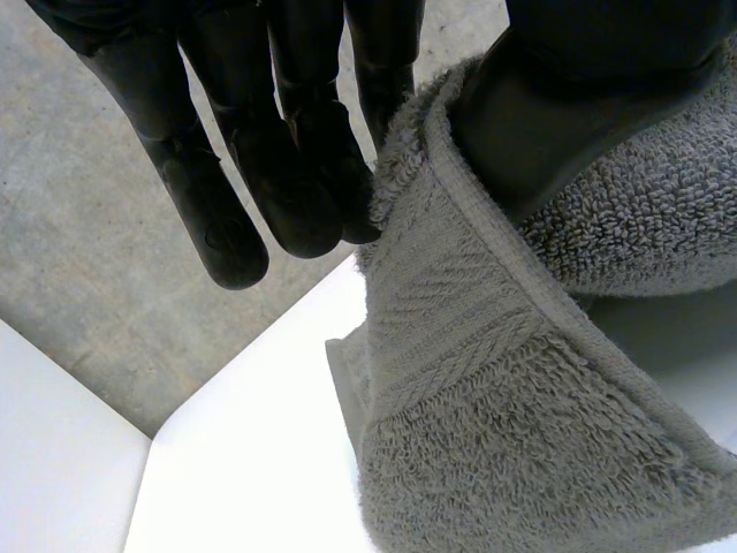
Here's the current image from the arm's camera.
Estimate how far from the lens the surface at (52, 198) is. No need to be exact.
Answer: 0.54 meters
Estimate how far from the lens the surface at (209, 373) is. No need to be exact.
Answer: 0.64 meters
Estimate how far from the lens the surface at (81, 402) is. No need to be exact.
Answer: 0.55 meters
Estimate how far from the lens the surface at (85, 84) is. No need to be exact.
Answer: 0.53 meters
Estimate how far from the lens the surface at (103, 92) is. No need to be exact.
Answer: 0.54 meters
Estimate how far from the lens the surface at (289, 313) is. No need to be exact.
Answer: 0.64 meters
